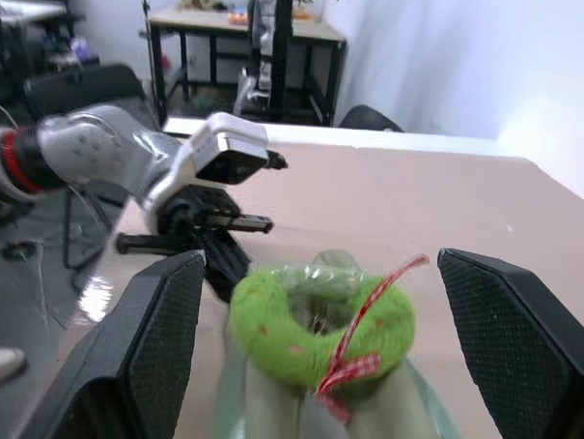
Verify: the spot at (x=371, y=322) has smaller depth from the camera than the spot at (x=505, y=383).
A) Yes B) No
Answer: B
Would you say the spot at (x=264, y=422) sits under 30 cm away from the camera?
A) No B) Yes
Answer: B
What's the depth of the spot at (x=399, y=296) in this frame?
A) 11.0 cm B) 18.4 cm
Answer: B
What depth does the camera see the spot at (x=160, y=345) at?
A) 7.0 cm B) 3.9 cm
Answer: A
The spot at (x=160, y=345) is how far from the spot at (x=399, y=296)?
A) 13.8 cm B) 9.4 cm
Answer: A
From where this photo was taken, how far away is the spot at (x=203, y=219)?
A) 25.6 cm B) 45.1 cm
Answer: A
What is the distance between the camera and the spot at (x=518, y=329)?
A) 7.1 cm B) 1.7 cm C) 3.5 cm
Answer: A
dist the spot at (x=505, y=383) to the spot at (x=203, y=219)?
A) 38.1 cm B) 21.0 cm
Answer: B
